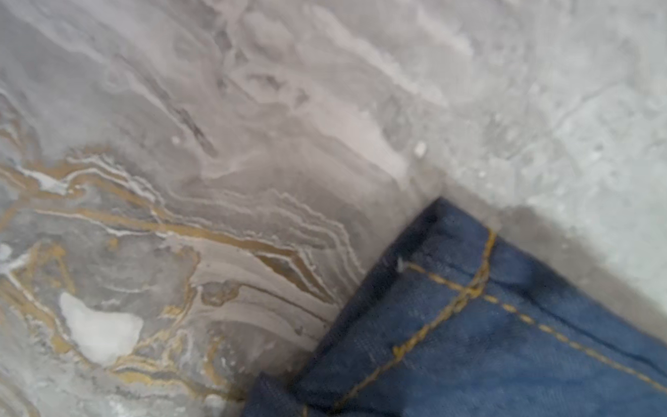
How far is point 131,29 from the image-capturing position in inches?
2.67

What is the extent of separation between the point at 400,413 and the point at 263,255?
0.05 meters

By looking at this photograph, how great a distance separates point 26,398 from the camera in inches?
3.24

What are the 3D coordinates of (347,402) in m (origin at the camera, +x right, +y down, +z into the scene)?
(0.003, 0.048, 0.086)

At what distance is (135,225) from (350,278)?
52 mm

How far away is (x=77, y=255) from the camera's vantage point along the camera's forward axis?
0.07 meters

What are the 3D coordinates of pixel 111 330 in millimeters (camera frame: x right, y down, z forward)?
(-58, 29, 80)

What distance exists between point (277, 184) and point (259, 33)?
1.12 inches

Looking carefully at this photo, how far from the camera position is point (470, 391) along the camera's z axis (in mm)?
87

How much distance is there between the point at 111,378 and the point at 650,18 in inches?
5.67

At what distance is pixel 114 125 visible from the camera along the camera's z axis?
0.07 m

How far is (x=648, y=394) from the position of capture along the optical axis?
0.09m

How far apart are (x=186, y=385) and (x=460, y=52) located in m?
0.10

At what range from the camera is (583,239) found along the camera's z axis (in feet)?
0.28

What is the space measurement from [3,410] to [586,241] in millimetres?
159

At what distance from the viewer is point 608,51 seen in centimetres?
7.7

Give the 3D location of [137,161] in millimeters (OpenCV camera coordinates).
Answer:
(-44, -10, 73)

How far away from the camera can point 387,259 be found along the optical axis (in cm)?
8.1
